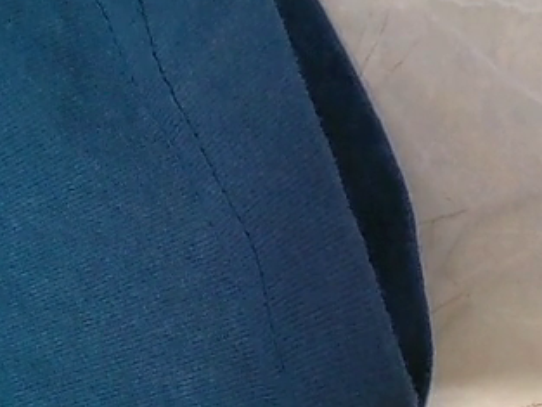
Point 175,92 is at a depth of 10.4 cm.
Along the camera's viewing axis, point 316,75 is 9.8 cm out.
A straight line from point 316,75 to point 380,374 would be 4.3 cm long.
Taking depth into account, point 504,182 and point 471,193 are 0.5 cm apart.
